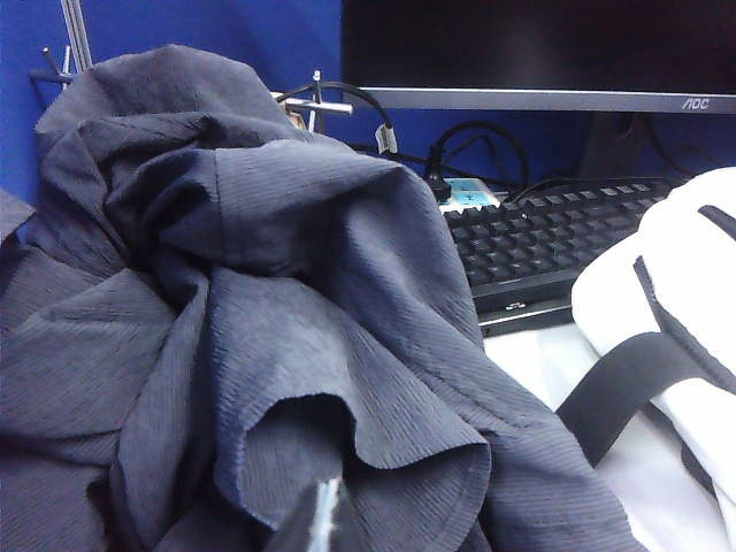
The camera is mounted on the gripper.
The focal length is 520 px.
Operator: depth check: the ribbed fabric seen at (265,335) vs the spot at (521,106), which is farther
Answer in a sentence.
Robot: It's the spot at (521,106).
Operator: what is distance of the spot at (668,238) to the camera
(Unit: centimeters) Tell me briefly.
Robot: Approximately 29.5cm.
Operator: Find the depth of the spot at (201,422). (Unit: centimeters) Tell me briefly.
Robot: 19.1cm from the camera.
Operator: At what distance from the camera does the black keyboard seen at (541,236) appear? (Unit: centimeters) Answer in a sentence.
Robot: It's 42.6cm away.
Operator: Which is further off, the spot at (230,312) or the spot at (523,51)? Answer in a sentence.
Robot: That's the spot at (523,51).
